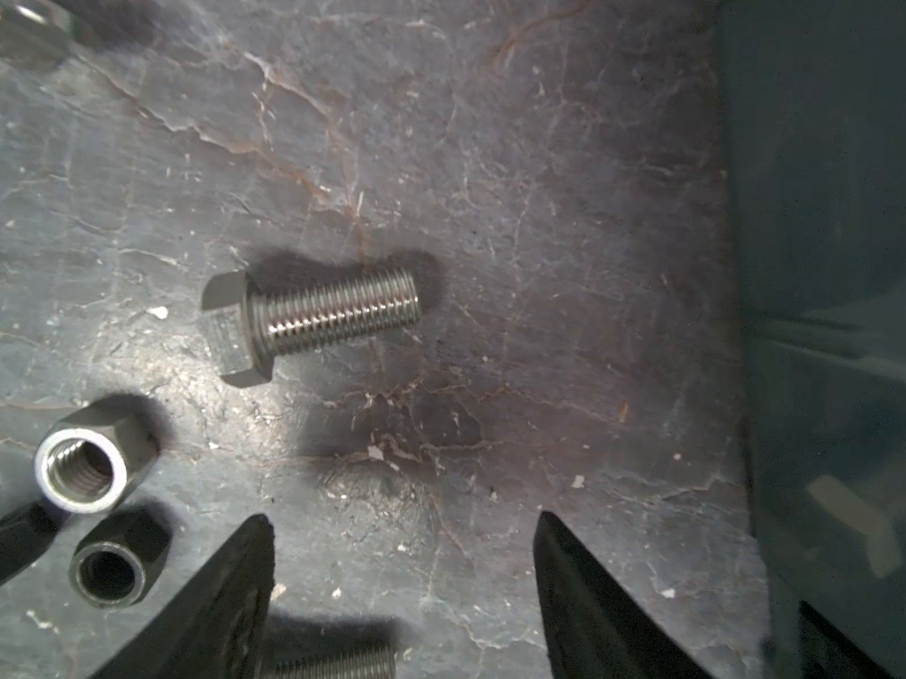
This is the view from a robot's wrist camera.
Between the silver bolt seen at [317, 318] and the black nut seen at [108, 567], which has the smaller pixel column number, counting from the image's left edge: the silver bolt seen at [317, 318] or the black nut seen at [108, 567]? the black nut
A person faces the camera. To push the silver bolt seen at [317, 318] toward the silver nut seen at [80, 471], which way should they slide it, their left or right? right
